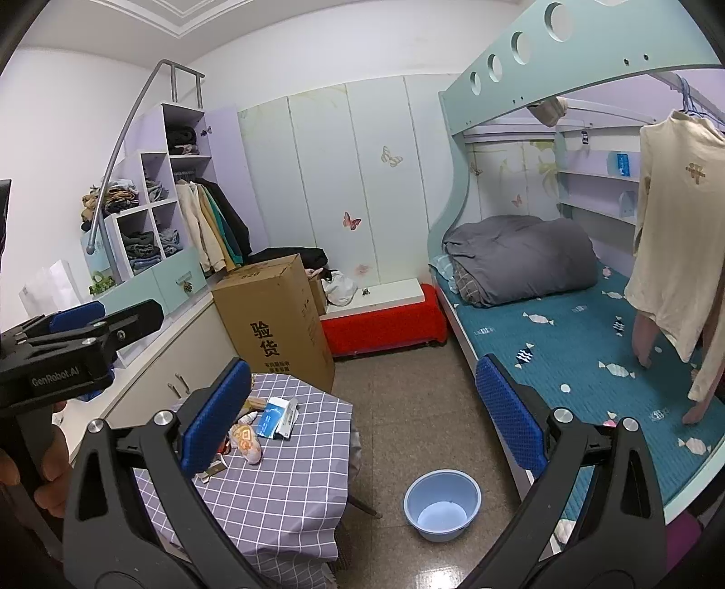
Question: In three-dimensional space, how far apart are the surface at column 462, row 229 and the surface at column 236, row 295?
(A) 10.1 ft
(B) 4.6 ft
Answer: B

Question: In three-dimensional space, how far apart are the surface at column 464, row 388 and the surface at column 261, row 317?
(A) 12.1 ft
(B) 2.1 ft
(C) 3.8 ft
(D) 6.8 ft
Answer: C

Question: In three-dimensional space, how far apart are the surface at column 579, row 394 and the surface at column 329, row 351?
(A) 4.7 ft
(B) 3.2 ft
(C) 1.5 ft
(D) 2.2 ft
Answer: A

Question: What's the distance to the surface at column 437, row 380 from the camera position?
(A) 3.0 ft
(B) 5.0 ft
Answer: B

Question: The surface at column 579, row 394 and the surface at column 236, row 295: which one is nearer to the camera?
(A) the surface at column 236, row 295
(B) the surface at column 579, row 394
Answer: B

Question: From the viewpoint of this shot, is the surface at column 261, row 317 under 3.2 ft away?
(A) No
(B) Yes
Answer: A

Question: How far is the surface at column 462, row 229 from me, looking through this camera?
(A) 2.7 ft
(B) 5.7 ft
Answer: B

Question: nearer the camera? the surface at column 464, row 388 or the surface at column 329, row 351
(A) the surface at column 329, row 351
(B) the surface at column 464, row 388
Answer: B

